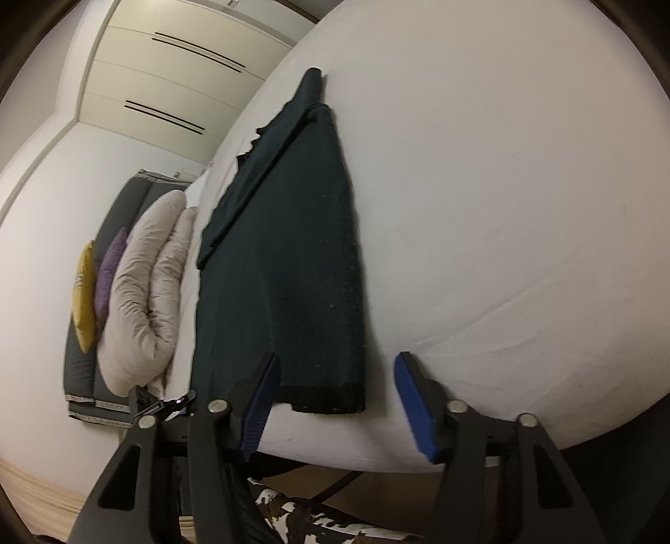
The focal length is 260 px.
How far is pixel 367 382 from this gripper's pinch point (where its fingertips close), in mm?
26

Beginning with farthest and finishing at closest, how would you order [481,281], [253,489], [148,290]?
[148,290] → [253,489] → [481,281]

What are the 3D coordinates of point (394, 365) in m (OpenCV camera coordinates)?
(0.029, 0.038, 0.120)

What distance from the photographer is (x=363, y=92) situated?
0.22 m

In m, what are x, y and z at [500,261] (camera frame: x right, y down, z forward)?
(0.073, -0.011, 0.095)

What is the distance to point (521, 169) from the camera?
9.1 centimetres

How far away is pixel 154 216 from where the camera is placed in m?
0.90

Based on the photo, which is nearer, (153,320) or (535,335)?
(535,335)

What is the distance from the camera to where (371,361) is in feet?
0.45

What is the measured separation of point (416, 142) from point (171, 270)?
39.79 inches

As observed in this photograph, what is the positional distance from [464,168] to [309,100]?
27.3 cm

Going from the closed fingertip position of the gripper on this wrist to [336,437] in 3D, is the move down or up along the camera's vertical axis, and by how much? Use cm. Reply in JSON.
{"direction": "down", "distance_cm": 6.0}

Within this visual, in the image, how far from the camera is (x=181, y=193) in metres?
1.07

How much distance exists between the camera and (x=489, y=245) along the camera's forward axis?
0.10 meters

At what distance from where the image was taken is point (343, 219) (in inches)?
7.01

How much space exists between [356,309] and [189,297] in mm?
685

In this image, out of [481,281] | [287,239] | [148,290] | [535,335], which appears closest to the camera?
[535,335]

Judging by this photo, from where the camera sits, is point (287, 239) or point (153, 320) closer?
point (287, 239)

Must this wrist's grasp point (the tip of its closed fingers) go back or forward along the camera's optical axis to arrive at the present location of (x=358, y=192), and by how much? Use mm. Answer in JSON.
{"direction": "forward", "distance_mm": 52}

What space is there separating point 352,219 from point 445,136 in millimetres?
88

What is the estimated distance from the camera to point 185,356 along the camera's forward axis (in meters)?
0.57

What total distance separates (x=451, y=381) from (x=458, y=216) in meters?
0.08

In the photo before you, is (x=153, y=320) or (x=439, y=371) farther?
(x=153, y=320)

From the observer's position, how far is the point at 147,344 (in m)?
0.64

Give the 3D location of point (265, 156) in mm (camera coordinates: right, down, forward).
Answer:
(-111, -212, 366)

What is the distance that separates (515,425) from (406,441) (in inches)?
2.49

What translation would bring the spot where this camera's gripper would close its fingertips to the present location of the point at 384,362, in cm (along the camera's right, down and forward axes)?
(2.6, 0.4, 0.3)
